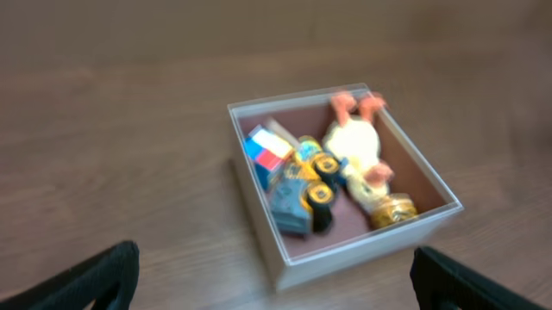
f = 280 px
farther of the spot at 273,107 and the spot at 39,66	the spot at 39,66
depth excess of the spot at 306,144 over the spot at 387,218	2.4 in
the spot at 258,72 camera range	21.0 in
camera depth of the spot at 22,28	16.4 in
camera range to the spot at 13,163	14.0 in
